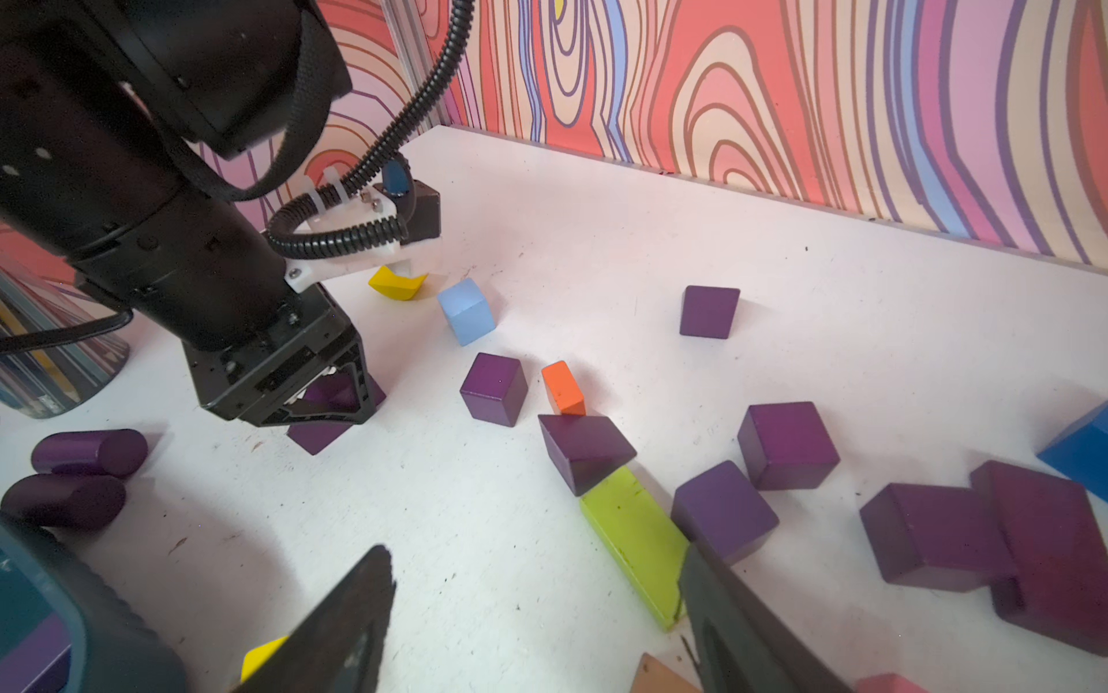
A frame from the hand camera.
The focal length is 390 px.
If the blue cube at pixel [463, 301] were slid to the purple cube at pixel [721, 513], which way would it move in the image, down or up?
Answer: down
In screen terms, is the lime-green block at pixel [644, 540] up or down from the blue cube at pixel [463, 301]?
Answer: down
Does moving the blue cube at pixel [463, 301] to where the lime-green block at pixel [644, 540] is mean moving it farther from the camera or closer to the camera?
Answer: closer
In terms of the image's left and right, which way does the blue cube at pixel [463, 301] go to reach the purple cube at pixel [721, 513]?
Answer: right
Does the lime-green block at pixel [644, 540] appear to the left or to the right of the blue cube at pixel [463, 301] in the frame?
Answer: right
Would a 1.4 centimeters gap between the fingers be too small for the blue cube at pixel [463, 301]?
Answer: Yes.
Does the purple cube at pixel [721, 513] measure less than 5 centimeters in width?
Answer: Yes.
